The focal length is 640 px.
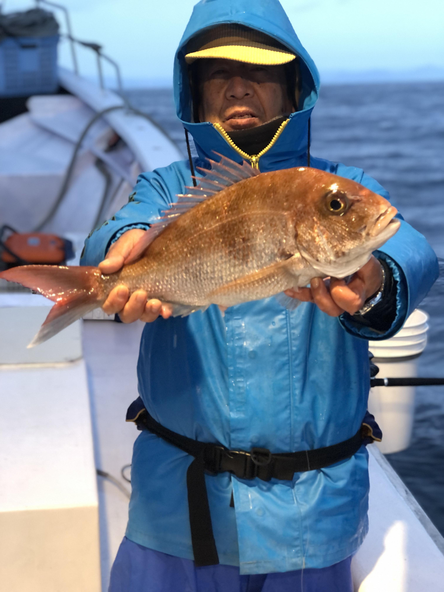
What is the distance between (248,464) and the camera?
184 centimetres

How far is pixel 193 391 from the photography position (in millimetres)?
1876

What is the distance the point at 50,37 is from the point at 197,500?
8159 mm

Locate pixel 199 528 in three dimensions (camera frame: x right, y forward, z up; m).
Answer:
(-0.06, 1.85, -0.68)

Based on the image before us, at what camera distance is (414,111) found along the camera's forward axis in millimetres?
41969

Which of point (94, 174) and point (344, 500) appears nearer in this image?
point (344, 500)

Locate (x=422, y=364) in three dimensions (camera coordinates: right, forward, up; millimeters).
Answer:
(2463, 7789, -841)

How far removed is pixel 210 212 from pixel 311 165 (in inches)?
23.9

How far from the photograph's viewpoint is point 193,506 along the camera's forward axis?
186 centimetres

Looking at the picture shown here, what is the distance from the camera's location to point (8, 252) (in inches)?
210

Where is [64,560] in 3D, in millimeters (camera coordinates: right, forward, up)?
(-503, 2027, -844)

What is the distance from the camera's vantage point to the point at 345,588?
197 centimetres

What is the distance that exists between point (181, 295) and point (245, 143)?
0.63 m

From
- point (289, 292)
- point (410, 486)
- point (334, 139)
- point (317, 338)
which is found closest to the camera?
point (289, 292)

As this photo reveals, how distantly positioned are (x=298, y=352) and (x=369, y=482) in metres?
0.59

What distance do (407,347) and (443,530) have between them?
7.19 feet

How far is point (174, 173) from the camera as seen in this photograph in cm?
212

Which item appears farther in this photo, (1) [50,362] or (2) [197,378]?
(1) [50,362]

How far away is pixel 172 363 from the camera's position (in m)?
1.92

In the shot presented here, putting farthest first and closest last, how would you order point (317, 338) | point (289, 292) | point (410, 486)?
point (410, 486) → point (317, 338) → point (289, 292)

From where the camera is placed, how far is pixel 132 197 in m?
2.02

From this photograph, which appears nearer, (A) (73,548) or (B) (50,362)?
(A) (73,548)

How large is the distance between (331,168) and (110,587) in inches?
60.5
